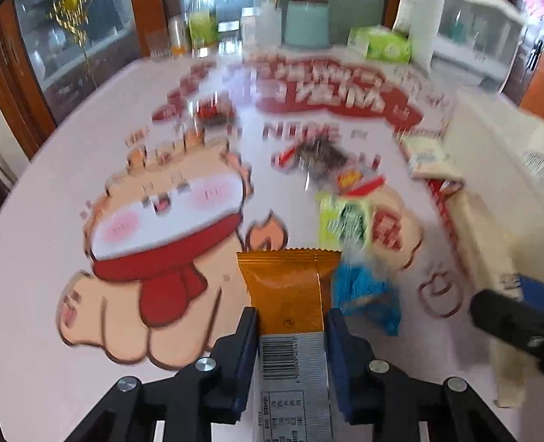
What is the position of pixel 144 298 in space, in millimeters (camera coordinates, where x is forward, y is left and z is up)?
(181, 100, -58)

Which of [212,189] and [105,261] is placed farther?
[212,189]

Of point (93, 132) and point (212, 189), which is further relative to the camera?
point (93, 132)

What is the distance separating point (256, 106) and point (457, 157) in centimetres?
27.0

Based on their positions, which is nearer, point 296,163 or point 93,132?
point 296,163

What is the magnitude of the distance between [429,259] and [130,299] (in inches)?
9.78

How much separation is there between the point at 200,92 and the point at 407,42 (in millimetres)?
507

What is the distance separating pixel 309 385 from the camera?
96 mm

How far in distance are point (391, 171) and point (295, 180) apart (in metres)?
0.106

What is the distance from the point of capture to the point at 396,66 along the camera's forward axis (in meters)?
0.500

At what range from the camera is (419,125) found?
1.063 ft

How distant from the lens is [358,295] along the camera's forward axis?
0.432 ft

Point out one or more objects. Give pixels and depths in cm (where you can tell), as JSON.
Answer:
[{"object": "tabletop", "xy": [32, 302]}, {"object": "orange-and-silver snack bar", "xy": [290, 297], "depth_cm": 12.2}, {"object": "blue wrapper", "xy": [364, 297], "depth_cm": 13.0}, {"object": "green packet", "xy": [345, 221], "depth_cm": 18.2}]

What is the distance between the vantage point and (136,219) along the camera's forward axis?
0.230 m

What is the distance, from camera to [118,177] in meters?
0.270

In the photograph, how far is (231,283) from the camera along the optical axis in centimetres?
18.8

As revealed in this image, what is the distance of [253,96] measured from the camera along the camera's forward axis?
0.367m

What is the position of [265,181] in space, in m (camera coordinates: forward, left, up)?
(0.251, 0.007, 0.038)
